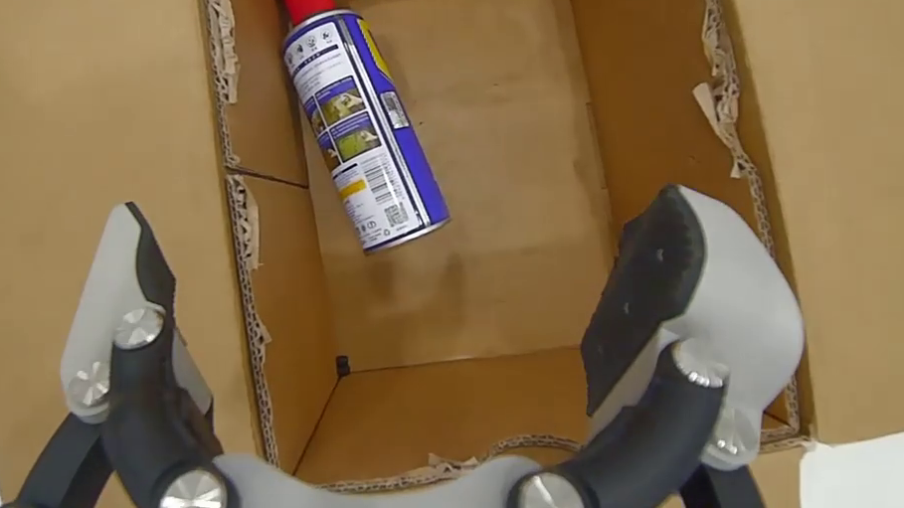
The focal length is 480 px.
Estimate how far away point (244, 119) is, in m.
0.244
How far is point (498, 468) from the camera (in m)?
0.061
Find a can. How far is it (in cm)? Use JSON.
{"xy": [362, 122], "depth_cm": 29.8}
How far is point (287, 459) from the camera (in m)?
0.223
